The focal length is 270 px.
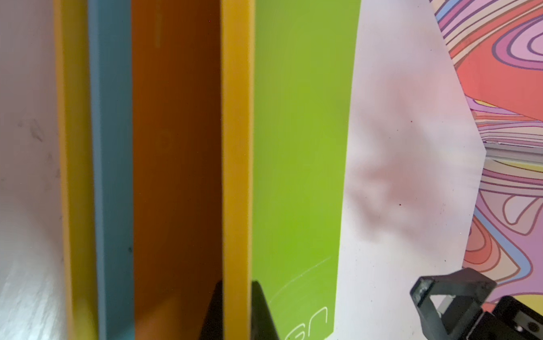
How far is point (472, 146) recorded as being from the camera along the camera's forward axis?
0.61m

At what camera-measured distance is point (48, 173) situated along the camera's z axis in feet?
0.28

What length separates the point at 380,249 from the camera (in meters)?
0.33

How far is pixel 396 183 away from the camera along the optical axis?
328mm

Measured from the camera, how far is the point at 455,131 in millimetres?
492

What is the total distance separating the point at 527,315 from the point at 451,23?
1.111 feet

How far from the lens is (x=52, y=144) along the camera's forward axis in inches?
3.31

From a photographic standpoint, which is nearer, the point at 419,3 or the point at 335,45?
the point at 335,45

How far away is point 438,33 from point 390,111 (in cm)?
15.1

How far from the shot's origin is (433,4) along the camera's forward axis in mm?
373

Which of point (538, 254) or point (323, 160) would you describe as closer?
point (323, 160)

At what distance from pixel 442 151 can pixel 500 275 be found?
0.49m

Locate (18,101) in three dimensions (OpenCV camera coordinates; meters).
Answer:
(-0.081, -0.020, 0.074)

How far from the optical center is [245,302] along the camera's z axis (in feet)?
0.20

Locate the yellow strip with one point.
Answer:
[237,157]

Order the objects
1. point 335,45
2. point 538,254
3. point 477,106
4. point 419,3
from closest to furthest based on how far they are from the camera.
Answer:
point 335,45 < point 419,3 < point 477,106 < point 538,254

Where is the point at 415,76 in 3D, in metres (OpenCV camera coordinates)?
(0.159, -0.100, 0.323)

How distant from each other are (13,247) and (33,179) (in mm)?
22
